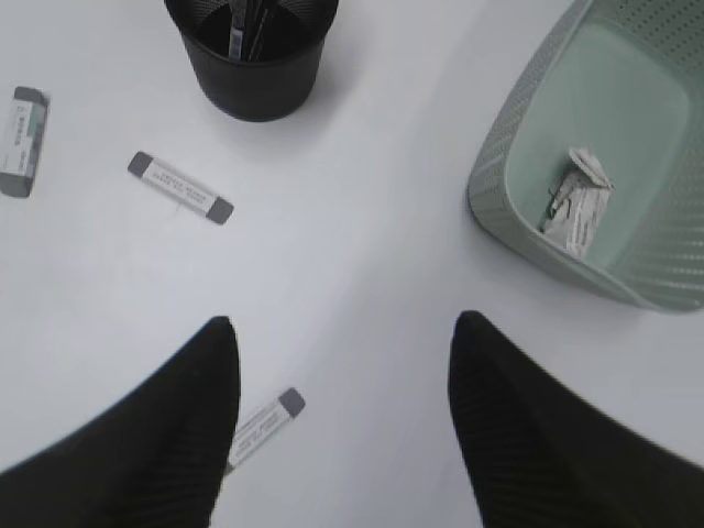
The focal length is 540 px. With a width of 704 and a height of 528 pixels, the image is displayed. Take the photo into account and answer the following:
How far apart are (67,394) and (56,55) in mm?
205

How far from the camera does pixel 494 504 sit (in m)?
0.10

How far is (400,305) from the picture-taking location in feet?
1.18

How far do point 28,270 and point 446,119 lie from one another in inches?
11.00

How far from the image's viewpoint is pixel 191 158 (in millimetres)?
341

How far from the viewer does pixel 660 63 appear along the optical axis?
0.40 metres

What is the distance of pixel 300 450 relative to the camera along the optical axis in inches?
13.66

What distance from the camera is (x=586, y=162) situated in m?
0.37

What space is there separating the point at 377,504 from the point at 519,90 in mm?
281

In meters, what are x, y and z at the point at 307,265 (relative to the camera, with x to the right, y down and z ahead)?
(-0.030, 0.014, 0.351)

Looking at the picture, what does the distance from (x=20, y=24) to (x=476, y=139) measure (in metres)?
0.29

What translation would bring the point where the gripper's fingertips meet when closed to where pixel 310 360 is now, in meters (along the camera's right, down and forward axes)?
(-0.027, 0.050, 0.228)

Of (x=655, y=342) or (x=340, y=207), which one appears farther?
(x=655, y=342)

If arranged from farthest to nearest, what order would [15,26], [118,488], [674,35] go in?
[674,35]
[15,26]
[118,488]

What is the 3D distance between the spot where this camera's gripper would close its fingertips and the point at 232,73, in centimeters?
19.3

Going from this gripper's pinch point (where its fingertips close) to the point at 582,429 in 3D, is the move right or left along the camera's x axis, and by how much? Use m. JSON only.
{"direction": "right", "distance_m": 0.033}

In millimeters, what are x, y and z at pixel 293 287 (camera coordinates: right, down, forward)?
(-40, 28, 349)

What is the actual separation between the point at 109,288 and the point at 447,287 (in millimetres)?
215

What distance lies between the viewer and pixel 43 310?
0.33 m

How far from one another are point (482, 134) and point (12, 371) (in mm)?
331

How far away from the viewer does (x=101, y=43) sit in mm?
334

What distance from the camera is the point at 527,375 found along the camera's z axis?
9.1 cm

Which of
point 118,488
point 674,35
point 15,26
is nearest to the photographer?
point 118,488

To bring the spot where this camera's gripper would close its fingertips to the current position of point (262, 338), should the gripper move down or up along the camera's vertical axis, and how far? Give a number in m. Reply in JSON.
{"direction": "down", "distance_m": 0.035}

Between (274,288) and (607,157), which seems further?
(607,157)

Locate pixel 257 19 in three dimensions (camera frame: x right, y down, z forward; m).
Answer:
(-0.056, -0.131, 0.316)
